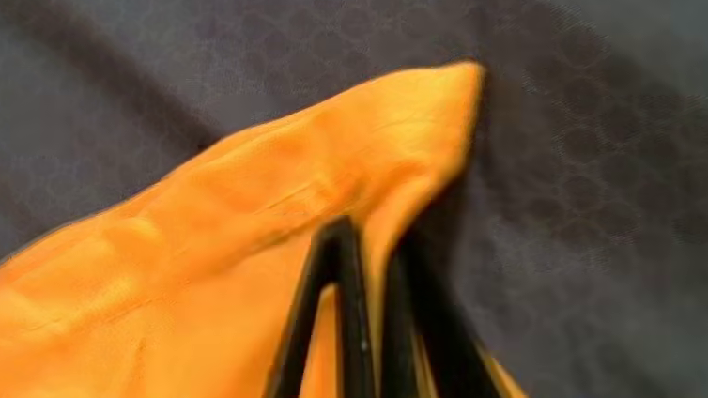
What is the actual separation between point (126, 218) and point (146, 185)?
1.1 cm

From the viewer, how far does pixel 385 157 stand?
0.112m

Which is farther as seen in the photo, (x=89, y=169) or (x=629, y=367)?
(x=89, y=169)

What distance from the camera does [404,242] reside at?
0.111 meters

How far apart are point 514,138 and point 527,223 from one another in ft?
0.052

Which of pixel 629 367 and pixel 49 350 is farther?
pixel 49 350

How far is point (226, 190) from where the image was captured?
12.3cm

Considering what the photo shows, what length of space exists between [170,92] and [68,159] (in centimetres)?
3.4

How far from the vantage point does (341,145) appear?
116 millimetres

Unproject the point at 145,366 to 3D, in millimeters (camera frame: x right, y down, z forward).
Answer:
(-46, 37, 128)

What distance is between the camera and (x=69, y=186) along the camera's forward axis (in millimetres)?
149

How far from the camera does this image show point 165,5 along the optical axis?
0.140 m

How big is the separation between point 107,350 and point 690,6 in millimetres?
131

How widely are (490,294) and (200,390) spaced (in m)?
0.062

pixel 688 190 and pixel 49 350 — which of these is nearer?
pixel 688 190

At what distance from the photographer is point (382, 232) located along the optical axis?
11.1 cm

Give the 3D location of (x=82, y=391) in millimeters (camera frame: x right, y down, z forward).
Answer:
(-63, 45, 133)

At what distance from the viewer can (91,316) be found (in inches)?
5.26

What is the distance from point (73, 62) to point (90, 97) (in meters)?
0.010

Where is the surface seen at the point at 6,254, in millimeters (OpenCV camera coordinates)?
(-93, 15, 155)

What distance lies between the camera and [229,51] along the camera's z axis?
0.439 feet
